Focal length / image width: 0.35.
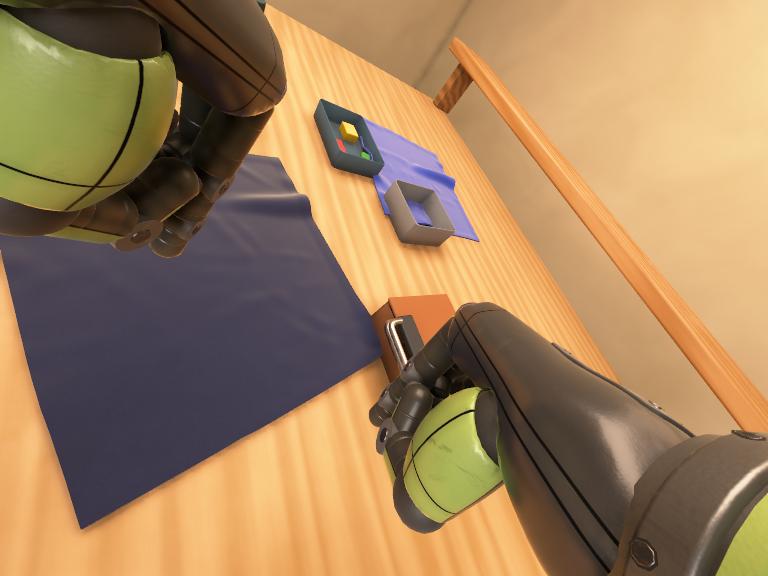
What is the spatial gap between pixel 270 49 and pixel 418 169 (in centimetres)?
81.1

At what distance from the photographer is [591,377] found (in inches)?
3.09

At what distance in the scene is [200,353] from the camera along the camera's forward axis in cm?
30.6

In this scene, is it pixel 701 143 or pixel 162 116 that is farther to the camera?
pixel 701 143

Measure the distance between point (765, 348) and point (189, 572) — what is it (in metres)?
1.813

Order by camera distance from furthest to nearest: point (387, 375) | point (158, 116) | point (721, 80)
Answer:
point (721, 80) > point (387, 375) > point (158, 116)

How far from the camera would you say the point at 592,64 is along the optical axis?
58.60 inches

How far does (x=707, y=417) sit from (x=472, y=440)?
1810 mm

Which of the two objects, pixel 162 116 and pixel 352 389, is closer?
pixel 162 116

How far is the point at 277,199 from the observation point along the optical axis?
46.4cm

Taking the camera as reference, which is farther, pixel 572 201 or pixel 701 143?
pixel 701 143

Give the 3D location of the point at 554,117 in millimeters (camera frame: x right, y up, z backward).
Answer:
(961, 961, -1632)

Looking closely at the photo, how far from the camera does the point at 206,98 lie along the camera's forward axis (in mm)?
84

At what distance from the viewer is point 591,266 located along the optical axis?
1.515 meters

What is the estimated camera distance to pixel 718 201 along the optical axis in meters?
1.173

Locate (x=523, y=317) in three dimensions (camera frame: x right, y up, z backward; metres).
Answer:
(0.357, -0.076, -0.741)

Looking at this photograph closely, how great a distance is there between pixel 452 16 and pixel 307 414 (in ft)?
9.190

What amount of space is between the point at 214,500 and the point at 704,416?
1.815 m

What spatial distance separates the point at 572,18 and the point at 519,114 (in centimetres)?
114.0

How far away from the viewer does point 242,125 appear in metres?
0.106

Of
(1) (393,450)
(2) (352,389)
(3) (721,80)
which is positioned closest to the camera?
(1) (393,450)

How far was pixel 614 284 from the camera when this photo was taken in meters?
1.442

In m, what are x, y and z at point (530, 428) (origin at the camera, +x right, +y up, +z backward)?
(0.036, -0.035, -0.071)
